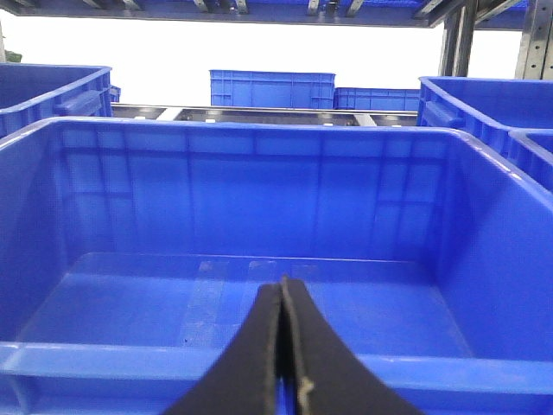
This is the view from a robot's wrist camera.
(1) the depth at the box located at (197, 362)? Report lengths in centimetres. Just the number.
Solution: 15.3
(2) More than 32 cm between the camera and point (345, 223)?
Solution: yes
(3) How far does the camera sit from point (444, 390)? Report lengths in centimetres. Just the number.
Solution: 14.9
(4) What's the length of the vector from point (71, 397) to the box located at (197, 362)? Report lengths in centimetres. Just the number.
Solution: 6.1
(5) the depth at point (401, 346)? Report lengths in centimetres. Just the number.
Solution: 36.3
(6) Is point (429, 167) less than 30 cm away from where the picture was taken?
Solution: no
